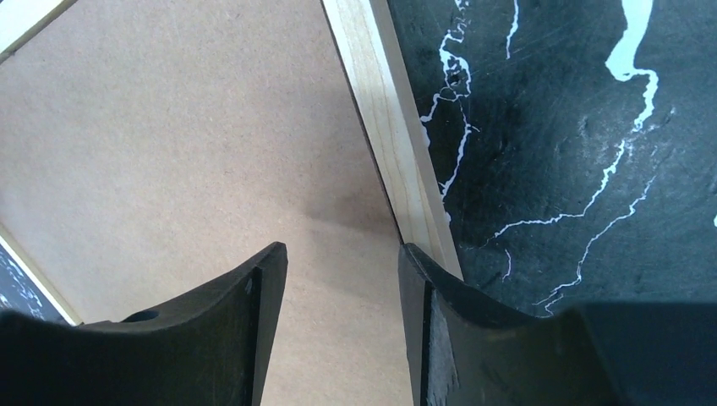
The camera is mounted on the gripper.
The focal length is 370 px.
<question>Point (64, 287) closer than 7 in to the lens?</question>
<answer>No</answer>
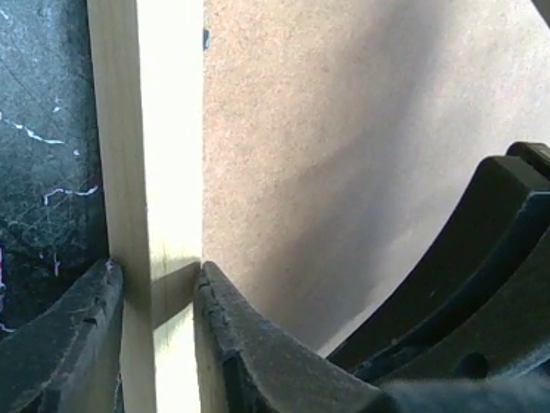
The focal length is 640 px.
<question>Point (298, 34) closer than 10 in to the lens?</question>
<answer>Yes</answer>
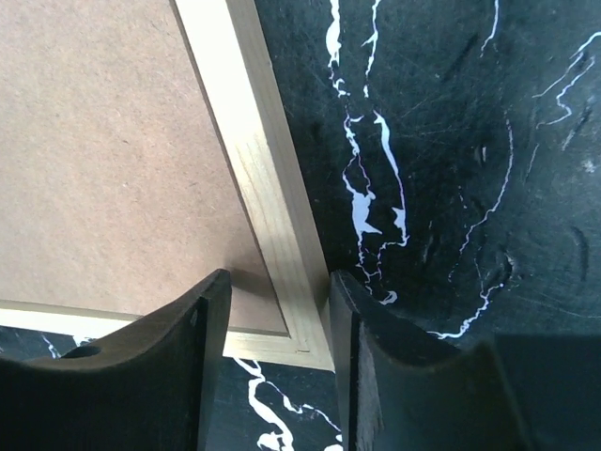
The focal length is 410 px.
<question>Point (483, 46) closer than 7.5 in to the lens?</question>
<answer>Yes</answer>
